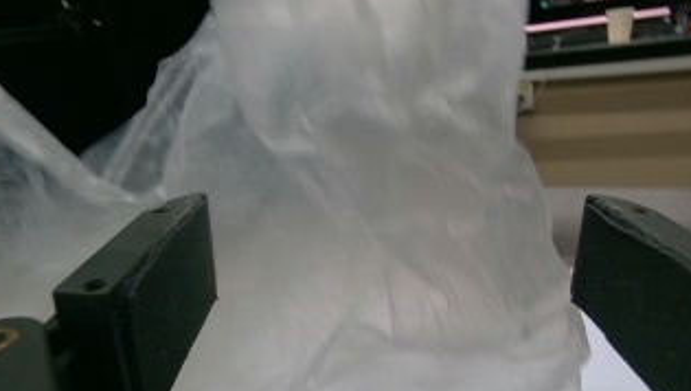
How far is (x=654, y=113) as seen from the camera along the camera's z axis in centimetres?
128.8

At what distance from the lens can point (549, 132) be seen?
4.678ft

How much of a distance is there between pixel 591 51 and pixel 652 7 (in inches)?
14.37

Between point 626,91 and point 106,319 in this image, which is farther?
point 626,91

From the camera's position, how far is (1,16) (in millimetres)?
1253

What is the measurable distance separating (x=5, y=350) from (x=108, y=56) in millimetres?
1573

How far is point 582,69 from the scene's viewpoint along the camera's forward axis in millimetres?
1288

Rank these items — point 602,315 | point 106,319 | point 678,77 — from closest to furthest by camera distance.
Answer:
1. point 106,319
2. point 602,315
3. point 678,77

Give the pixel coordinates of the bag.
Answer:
(376, 163)

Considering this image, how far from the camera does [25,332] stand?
66mm

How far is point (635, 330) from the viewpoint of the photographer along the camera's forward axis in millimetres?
87

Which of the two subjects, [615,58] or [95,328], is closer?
[95,328]

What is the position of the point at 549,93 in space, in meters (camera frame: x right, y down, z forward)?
(0.603, -0.301, 1.384)

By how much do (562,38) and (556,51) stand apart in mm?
164

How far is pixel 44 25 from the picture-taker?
4.306 ft

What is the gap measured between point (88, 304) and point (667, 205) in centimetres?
226.5

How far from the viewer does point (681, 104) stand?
1.252 m

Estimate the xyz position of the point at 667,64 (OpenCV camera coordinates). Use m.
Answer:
(0.828, -0.335, 1.185)
